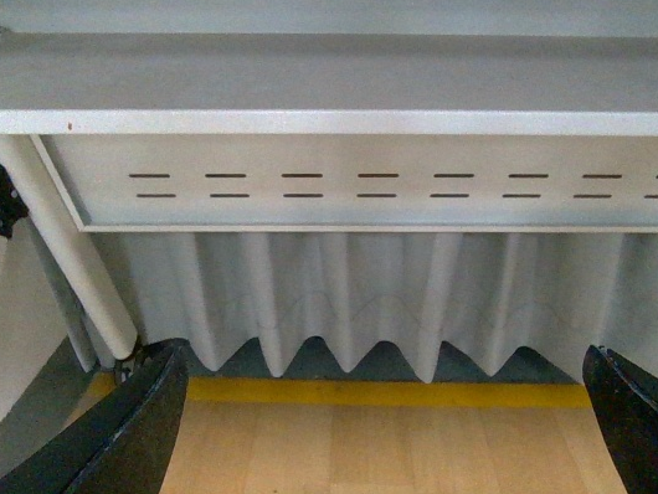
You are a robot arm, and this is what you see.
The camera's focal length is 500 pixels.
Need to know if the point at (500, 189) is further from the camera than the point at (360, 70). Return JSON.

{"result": true}

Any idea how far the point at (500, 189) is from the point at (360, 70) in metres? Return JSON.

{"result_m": 0.207}

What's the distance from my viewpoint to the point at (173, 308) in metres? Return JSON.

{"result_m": 0.766}

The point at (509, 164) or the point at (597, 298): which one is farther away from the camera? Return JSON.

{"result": "point at (597, 298)"}

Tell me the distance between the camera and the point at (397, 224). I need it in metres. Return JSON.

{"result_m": 0.591}

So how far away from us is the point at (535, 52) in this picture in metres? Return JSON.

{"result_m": 0.521}

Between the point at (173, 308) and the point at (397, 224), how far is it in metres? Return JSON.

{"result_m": 0.387}

